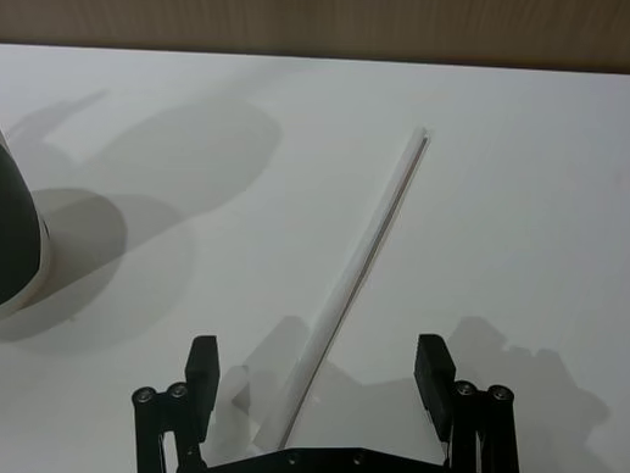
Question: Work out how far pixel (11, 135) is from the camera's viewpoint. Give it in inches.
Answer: 11.5 in.

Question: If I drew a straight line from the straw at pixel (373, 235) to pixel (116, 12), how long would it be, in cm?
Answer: 25.5 cm.

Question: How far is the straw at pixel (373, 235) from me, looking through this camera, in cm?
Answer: 23.4 cm.

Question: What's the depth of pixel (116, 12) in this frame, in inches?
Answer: 13.2 in.

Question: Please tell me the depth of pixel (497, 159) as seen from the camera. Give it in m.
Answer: 0.270 m.

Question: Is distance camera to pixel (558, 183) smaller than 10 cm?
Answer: No.

